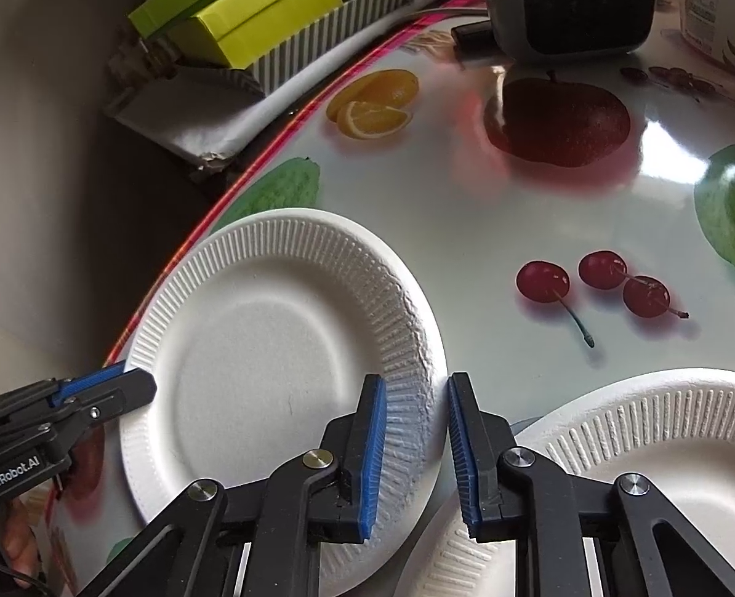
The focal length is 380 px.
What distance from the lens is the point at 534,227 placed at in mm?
147

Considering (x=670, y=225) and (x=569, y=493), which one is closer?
(x=569, y=493)

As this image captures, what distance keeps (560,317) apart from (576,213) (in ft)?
0.164

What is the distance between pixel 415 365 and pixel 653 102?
0.201m

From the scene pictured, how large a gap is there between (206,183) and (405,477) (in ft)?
2.734

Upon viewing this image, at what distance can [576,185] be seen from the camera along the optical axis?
0.147 m

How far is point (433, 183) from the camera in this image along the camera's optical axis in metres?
0.177

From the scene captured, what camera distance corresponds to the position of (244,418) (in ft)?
0.500

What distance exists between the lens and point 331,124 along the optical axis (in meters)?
0.231

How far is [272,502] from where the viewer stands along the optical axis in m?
0.067

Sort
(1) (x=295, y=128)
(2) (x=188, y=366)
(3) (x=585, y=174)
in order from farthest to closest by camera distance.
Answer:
(1) (x=295, y=128) > (2) (x=188, y=366) > (3) (x=585, y=174)

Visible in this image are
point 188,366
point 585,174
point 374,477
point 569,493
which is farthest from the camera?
point 188,366

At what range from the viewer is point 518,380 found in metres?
0.124

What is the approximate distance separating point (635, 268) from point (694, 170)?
0.238 ft

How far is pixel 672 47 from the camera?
165 millimetres

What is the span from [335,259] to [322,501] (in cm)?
10.1

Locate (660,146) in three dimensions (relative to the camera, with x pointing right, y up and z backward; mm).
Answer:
(146, 77, -138)

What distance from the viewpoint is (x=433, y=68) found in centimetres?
22.5

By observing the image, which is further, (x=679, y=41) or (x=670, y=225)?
(x=679, y=41)

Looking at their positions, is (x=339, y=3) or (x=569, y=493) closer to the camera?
(x=569, y=493)

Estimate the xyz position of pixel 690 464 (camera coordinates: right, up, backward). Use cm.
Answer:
(10.4, -5.7, -8.2)

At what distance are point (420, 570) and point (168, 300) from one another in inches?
6.94

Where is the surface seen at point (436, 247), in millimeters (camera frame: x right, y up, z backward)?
(29, 22, -161)
